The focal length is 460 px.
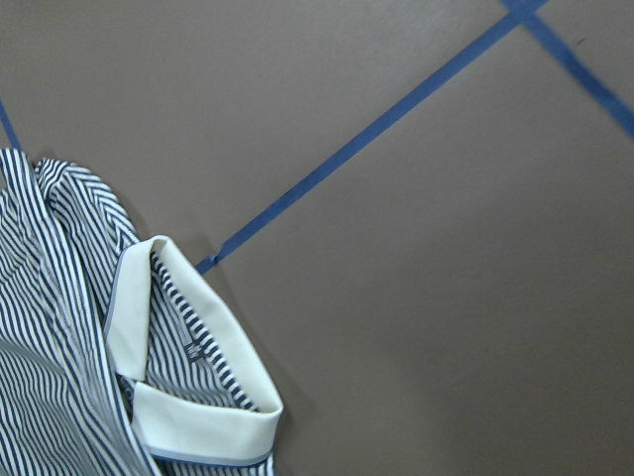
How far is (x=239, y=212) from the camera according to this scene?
344mm

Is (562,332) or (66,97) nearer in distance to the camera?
(562,332)

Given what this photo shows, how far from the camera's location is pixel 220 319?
335mm

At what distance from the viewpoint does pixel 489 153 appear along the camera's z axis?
0.28 m

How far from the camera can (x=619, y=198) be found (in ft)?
0.83

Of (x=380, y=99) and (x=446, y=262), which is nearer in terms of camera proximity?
(x=446, y=262)

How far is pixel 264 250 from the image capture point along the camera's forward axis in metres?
0.33

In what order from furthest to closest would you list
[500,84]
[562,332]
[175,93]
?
[175,93] → [500,84] → [562,332]

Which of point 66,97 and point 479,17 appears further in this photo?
point 66,97

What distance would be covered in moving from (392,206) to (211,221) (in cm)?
14.1

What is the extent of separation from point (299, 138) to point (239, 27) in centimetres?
11.0

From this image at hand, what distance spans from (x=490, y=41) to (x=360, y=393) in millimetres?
238

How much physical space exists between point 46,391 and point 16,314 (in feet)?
0.27

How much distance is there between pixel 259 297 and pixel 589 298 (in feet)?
0.69

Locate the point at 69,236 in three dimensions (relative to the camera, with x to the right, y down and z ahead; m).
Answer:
(-0.221, 0.000, 0.407)

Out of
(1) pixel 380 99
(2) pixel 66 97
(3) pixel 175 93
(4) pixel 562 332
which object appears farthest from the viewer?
(2) pixel 66 97

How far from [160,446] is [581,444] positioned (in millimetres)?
281

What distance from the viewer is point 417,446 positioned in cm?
27.9

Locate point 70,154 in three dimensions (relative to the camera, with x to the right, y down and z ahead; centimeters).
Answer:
(-22.6, -7.5, 41.8)

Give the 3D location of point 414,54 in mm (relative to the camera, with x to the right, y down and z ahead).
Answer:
(64, -122, 305)

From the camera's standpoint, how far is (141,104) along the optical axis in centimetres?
39.2

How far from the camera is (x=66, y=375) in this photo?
0.39 m

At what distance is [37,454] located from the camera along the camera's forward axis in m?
0.40
